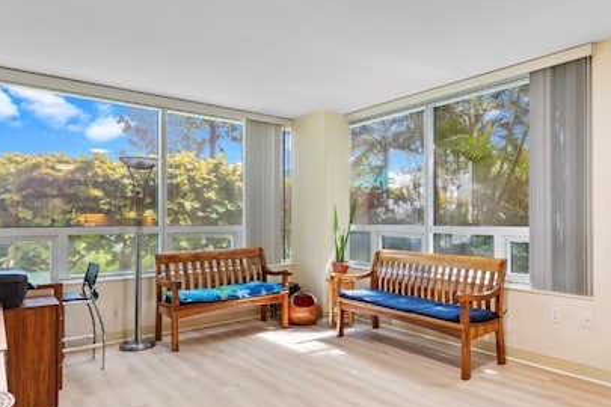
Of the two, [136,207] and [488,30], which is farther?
[136,207]

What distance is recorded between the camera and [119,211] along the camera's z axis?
4.63 m

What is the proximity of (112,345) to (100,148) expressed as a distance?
1.85m

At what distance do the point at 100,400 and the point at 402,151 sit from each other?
3410 millimetres

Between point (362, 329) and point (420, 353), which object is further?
point (362, 329)

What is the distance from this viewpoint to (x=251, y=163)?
207 inches

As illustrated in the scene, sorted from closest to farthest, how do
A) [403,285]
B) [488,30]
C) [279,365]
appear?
[488,30]
[279,365]
[403,285]

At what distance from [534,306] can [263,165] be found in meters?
3.34

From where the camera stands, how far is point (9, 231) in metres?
4.14

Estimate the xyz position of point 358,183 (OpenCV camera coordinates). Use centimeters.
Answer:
(65, -24, 522)

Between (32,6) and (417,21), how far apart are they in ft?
7.38

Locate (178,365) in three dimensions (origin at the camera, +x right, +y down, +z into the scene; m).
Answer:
(-0.98, 1.29, 3.66)

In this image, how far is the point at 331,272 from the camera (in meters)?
5.05

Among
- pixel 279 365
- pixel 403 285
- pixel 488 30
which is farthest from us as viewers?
pixel 403 285

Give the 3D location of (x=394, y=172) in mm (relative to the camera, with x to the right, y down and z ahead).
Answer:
(997, -338, 4786)

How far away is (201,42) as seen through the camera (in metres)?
3.27

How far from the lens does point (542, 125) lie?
3.21m

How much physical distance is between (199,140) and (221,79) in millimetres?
1136

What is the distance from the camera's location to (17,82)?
4.09m

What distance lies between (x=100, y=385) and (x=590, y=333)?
348 cm

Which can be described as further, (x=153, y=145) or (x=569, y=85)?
(x=153, y=145)

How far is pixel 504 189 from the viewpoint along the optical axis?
361 cm

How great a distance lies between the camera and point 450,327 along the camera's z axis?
3166 mm
